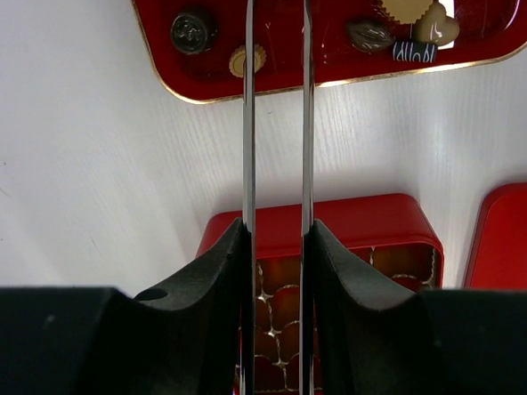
The red lid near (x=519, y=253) is where the dark round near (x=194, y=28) has to end up. Which way does it move, left or right?
=> right
Relative to the red lid, is the heart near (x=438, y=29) up or down in the image?
=> up
gripper left or right of the heart?
=> left
To get to the red lid, does the shallow red tray near (x=503, y=4) need to travel up or down in the frame?
=> down
Looking at this image, if the gripper moves 20 cm forward, will the fingertips stop short of the shallow red tray near (x=503, y=4)?
=> nope
